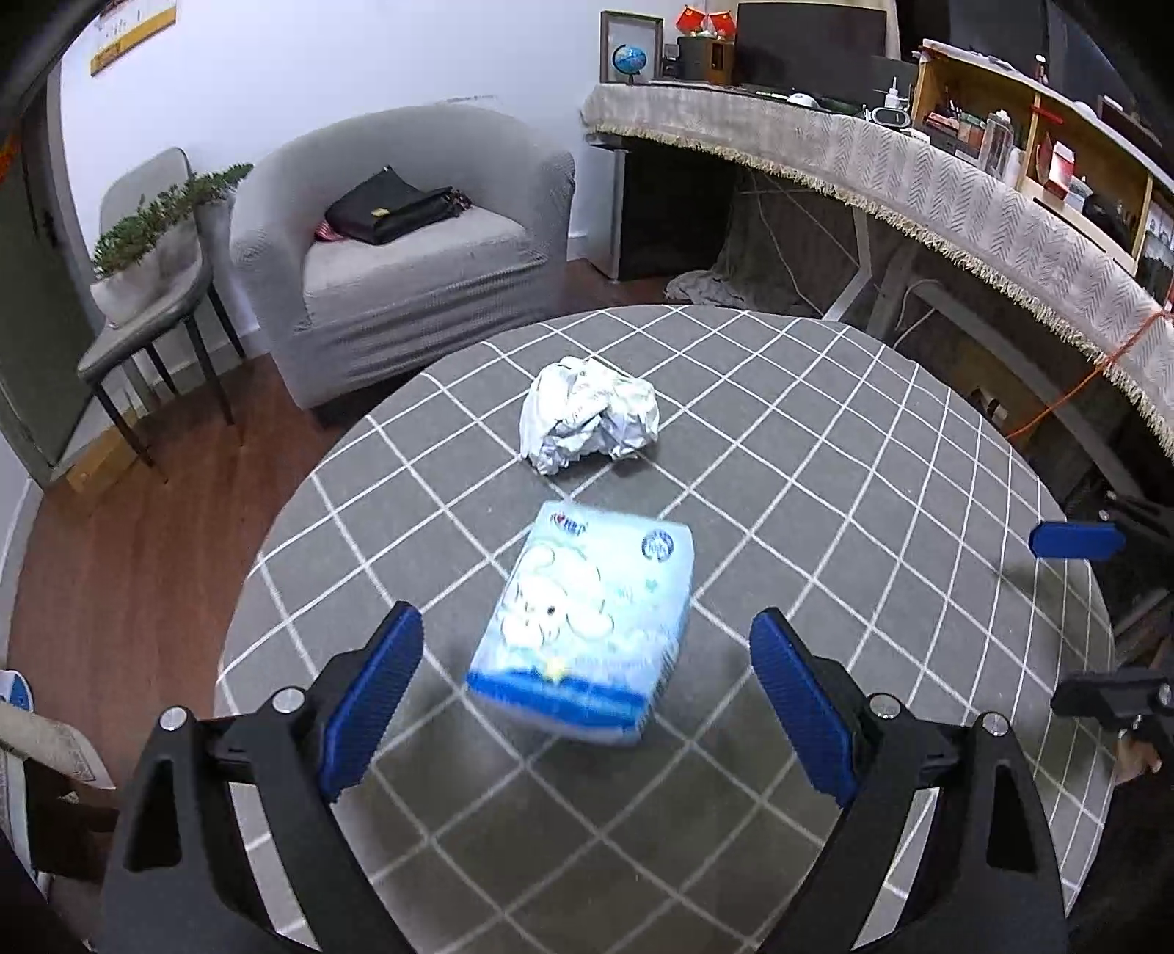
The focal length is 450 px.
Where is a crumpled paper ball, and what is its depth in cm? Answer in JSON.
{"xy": [588, 419], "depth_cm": 16.9}
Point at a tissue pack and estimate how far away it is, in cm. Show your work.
Location: (588, 631)
Edge pixels: (507, 581), (677, 653)
Size in the image = √((677 - 507)² + (653 - 581)²) = 185 px
True size ≈ 5.8 cm
Distance = focal length × true size / size in the image = 450 × 5.8 / 185 = 14.1 cm
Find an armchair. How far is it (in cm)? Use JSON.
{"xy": [411, 249], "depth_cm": 78.2}
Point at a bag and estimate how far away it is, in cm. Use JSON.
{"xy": [395, 210], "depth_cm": 81.8}
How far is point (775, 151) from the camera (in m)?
0.706
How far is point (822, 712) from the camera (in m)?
0.070
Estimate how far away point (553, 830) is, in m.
0.104
